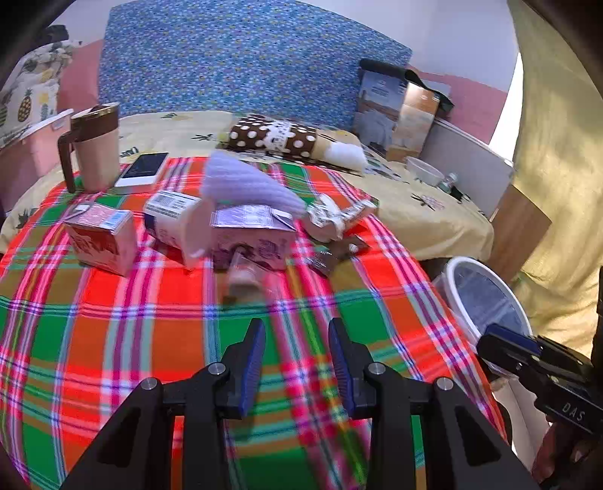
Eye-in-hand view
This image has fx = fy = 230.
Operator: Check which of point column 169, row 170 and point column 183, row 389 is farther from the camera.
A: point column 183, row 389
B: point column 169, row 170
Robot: B
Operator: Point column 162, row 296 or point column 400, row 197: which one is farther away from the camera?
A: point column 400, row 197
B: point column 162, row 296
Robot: A
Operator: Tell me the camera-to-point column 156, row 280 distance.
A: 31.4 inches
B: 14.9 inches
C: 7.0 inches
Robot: C
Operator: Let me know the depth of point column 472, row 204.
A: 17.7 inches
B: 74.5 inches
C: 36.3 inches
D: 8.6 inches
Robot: C
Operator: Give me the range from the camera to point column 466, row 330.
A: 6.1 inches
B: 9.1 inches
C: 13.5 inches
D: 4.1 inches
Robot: B
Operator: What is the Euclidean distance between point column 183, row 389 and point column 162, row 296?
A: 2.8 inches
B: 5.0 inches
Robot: B
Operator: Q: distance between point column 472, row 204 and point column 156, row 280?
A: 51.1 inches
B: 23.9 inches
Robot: A
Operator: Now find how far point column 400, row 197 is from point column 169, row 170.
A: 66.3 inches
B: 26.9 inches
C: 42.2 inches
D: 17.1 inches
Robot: B
